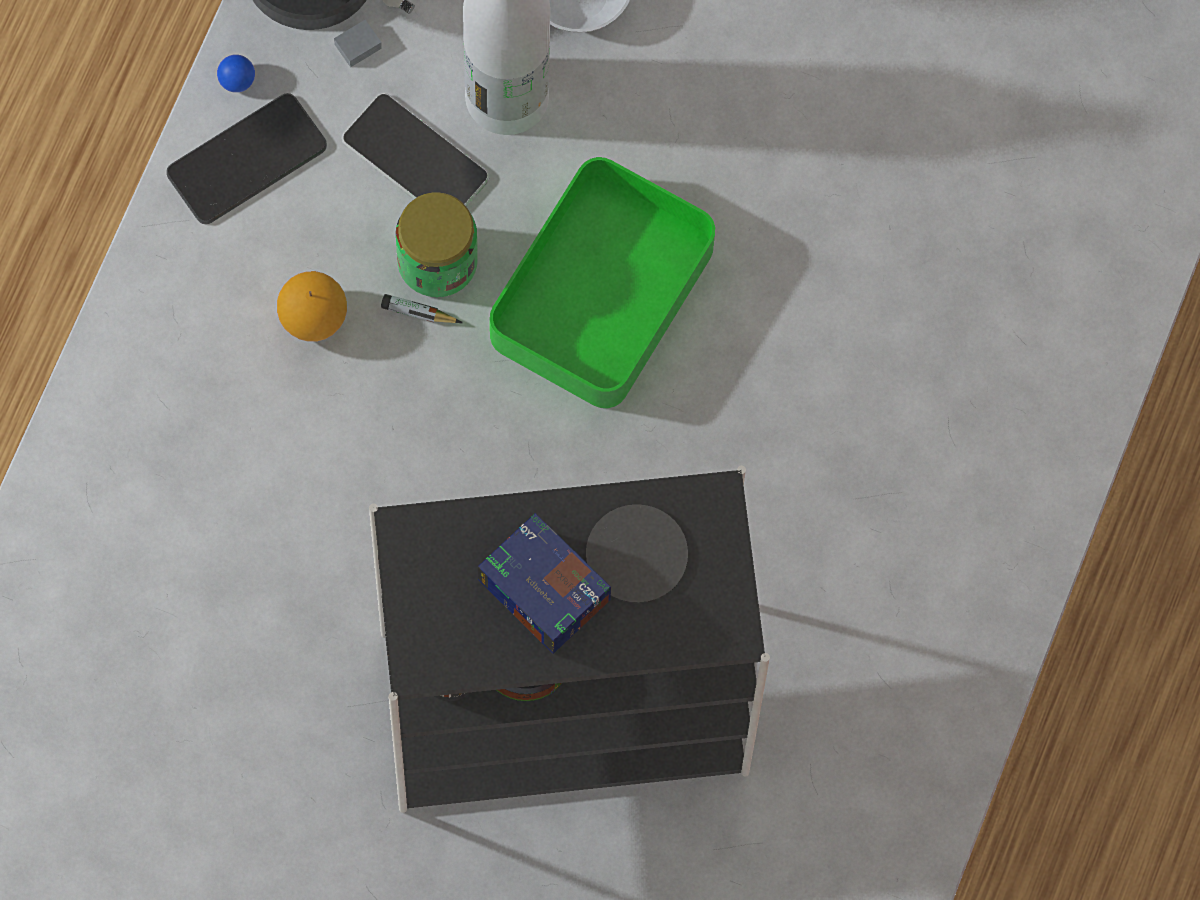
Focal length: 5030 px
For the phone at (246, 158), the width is 0.08 meters.
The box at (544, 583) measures 0.11 meters across.
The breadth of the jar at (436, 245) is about 0.08 meters.
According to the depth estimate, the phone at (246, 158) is 5.24 meters from the camera.
